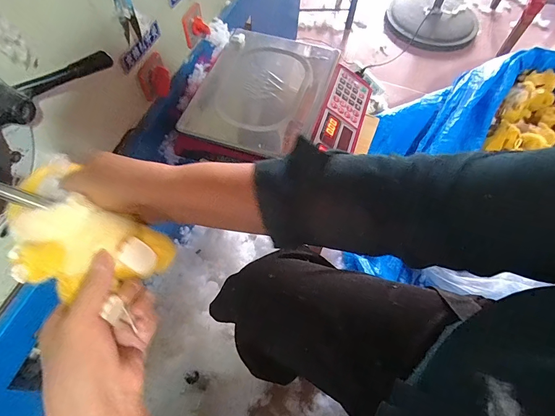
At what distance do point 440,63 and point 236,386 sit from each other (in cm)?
152.8

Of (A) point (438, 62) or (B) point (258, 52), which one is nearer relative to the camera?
(B) point (258, 52)

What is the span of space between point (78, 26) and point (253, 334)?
1.475 ft

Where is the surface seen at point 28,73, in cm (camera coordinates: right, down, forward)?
(-26.7, -14.4, 37.1)

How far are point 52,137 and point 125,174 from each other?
0.702 feet

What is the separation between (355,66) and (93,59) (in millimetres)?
1167

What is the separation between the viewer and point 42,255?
259mm

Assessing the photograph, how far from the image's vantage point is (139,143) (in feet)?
1.949

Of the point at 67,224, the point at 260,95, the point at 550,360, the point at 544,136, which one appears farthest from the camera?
the point at 544,136

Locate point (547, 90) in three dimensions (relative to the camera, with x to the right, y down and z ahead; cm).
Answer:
(96.1, -41.8, 123.1)

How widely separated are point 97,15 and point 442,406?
1.784 feet

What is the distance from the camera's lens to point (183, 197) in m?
0.291

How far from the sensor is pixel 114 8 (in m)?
0.451

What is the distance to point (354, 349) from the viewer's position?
1.298 ft

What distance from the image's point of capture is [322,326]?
0.418 meters

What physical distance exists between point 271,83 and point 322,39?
104.7 centimetres

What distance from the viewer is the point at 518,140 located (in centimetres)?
116.4

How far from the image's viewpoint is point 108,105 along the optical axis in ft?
1.690

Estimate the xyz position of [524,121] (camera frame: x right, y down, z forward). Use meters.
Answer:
(0.869, -0.306, 1.219)

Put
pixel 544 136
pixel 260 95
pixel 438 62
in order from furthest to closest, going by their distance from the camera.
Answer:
pixel 438 62, pixel 544 136, pixel 260 95

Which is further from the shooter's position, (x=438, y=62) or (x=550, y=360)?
(x=438, y=62)

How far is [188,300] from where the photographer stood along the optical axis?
74.7cm

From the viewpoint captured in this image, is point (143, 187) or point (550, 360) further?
point (143, 187)
